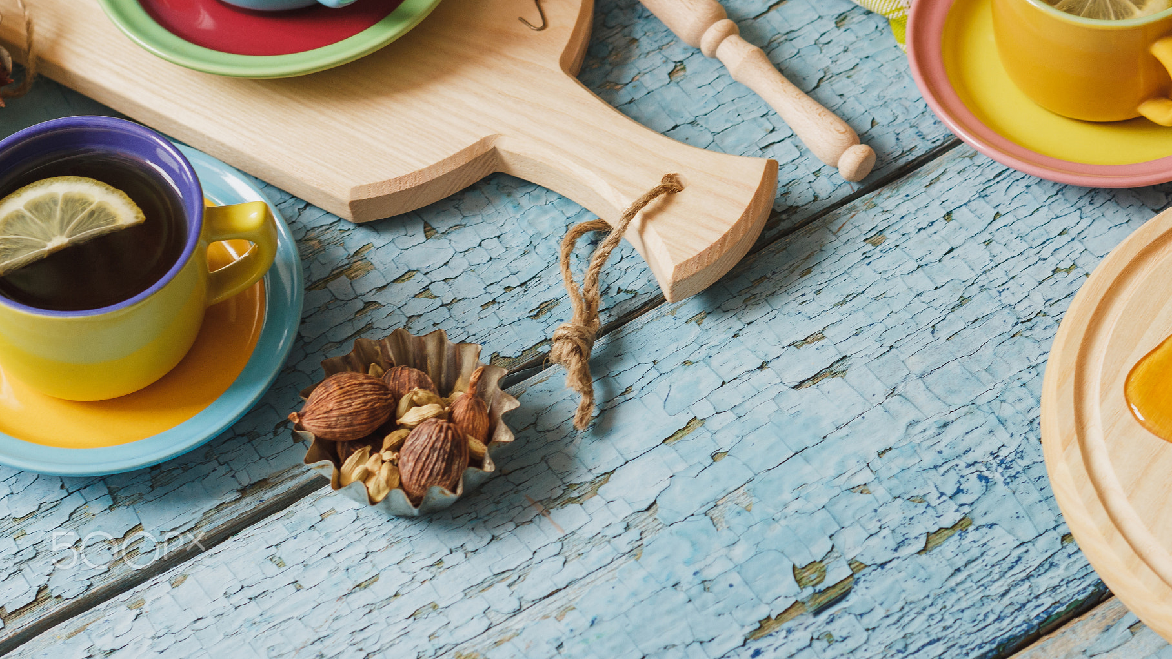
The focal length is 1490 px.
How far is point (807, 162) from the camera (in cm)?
60.8
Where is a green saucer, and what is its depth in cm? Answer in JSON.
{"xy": [242, 22], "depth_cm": 58.8}
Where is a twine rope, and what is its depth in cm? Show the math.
Location: (591, 300)
Endpoints: (575, 426), (668, 173)
Apparent size = sqrt((668 - 575)^2 + (426 - 173)^2) = 270 px
Actual size ≈ 10.1 cm
Distance from the camera = focal length * actual size / apparent size = 1490 * 10.1 / 270 = 55.7 cm
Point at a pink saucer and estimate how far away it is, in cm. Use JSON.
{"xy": [1103, 174], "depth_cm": 56.0}
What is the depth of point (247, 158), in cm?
58.2
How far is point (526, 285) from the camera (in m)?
0.58
